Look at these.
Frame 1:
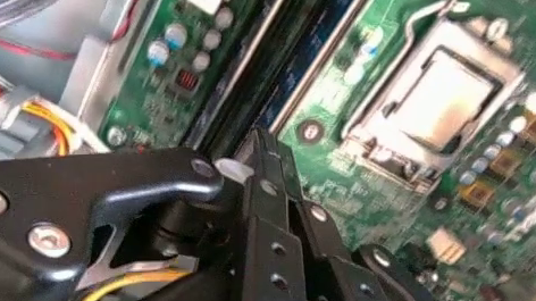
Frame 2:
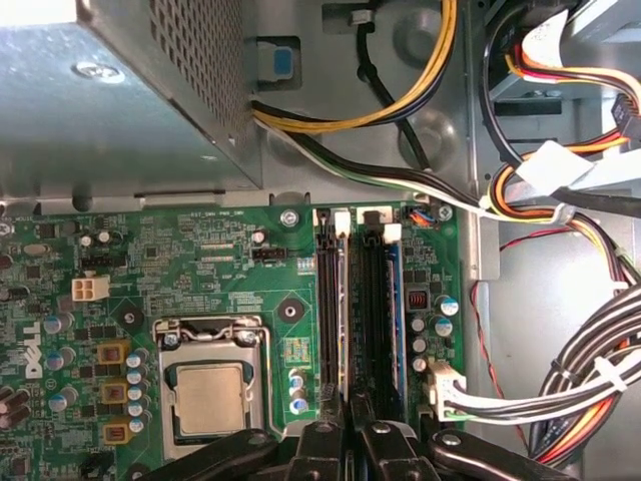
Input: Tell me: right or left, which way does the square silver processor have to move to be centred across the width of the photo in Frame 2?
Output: right
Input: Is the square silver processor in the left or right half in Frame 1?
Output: right
